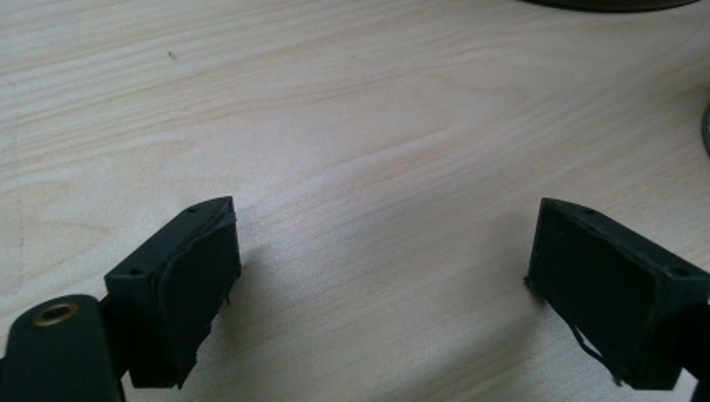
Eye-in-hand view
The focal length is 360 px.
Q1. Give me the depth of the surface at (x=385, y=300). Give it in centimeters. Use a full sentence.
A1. Measured from the camera, the surface at (x=385, y=300) is 10.6 centimeters away.

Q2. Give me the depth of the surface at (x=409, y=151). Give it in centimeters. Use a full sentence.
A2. Measured from the camera, the surface at (x=409, y=151) is 12.7 centimeters away.

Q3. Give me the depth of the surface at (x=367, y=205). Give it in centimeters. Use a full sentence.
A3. Measured from the camera, the surface at (x=367, y=205) is 11.9 centimeters away.

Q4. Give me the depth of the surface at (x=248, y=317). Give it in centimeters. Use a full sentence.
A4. Measured from the camera, the surface at (x=248, y=317) is 10.3 centimeters away.

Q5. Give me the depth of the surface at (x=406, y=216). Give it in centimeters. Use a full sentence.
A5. Measured from the camera, the surface at (x=406, y=216) is 11.7 centimeters away.

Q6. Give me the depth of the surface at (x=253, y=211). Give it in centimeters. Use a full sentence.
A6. Measured from the camera, the surface at (x=253, y=211) is 11.7 centimeters away.

